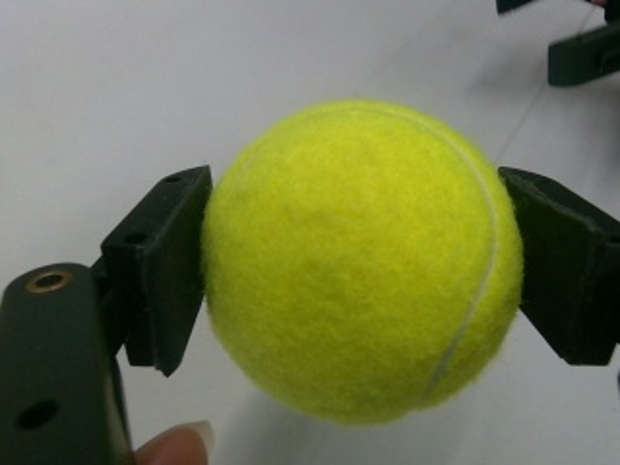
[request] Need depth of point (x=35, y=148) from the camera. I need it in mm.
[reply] roughly 206mm
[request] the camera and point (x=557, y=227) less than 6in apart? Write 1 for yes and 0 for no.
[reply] 1
